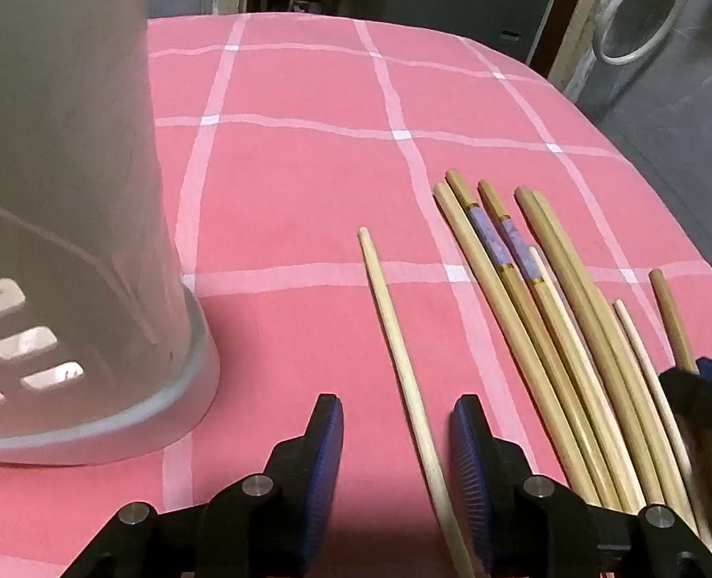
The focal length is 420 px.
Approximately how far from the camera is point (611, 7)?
0.499 meters

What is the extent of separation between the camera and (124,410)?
0.304ft

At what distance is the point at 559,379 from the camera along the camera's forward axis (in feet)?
0.441

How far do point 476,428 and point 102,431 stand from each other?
9.9 centimetres

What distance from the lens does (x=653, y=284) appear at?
0.185 meters

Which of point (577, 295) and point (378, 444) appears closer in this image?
point (378, 444)

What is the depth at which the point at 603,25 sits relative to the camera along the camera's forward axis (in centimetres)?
53.3

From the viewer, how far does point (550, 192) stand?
0.214 meters

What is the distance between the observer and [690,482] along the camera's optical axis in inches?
4.36

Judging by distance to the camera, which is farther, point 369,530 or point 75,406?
point 369,530

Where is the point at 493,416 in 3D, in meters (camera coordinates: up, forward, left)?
(-0.042, 0.128, -0.045)

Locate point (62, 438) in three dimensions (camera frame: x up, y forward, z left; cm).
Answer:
(-3.9, 8.6, 8.0)

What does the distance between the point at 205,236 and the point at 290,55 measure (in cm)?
17.7

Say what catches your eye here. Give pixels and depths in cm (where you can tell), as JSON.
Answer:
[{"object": "white holder", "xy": [19, 225]}, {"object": "pale single chopstick", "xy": [402, 360], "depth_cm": 13.3}]

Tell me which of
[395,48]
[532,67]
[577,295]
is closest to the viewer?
[577,295]

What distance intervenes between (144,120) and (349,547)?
110mm

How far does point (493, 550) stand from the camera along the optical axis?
0.203 ft

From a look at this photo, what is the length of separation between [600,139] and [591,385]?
9.20 inches
